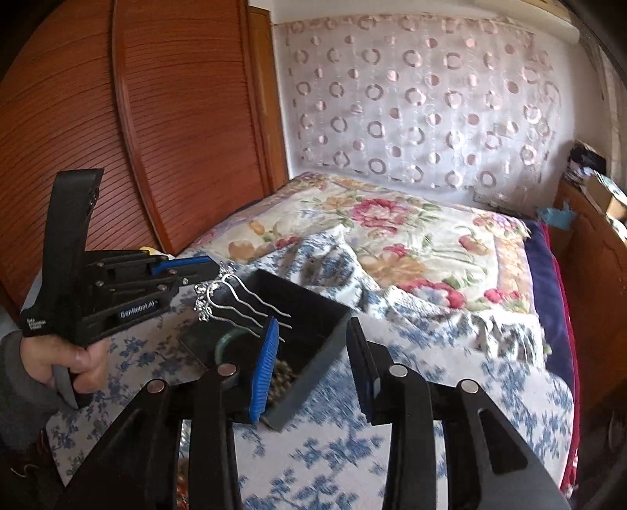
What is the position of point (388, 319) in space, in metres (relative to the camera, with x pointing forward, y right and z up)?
(0.560, 0.186, -0.133)

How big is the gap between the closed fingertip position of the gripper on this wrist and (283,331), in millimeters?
137

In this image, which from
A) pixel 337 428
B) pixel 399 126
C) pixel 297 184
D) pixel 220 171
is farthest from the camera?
pixel 399 126

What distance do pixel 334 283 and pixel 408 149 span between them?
5.158ft

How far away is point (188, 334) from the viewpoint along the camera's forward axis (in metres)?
0.21

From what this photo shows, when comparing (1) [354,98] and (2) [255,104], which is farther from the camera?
(1) [354,98]

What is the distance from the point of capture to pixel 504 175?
4.277 feet

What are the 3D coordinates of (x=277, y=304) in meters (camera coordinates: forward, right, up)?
(0.278, -0.041, -0.046)

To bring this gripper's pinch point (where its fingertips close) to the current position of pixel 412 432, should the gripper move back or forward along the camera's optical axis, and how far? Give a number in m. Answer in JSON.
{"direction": "back", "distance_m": 0.079}

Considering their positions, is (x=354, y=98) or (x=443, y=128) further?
(x=354, y=98)

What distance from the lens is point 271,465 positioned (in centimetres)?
15.5

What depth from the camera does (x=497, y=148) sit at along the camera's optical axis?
123.3 centimetres

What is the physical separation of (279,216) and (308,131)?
4.504 ft

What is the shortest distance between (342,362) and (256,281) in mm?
134

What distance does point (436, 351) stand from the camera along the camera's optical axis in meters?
0.23

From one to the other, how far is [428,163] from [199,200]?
5.406ft

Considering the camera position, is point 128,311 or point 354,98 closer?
point 128,311

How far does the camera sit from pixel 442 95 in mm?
1243

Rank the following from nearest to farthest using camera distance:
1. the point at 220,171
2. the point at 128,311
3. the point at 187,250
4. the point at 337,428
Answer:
the point at 128,311, the point at 337,428, the point at 187,250, the point at 220,171

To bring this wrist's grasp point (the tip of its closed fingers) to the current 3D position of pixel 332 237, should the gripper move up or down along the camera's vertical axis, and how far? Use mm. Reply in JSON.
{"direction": "up", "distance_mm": 135}

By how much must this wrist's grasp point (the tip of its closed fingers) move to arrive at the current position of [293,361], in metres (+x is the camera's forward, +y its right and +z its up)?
(0.096, -0.020, -0.060)

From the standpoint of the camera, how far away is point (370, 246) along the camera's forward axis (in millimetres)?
865

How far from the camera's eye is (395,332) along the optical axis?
256 millimetres

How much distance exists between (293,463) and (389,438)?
8.6 cm

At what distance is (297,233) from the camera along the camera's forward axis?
0.98 metres

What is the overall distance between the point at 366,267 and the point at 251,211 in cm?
60.6

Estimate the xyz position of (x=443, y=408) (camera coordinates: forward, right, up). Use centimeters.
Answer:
(6.1, 4.3, -4.8)
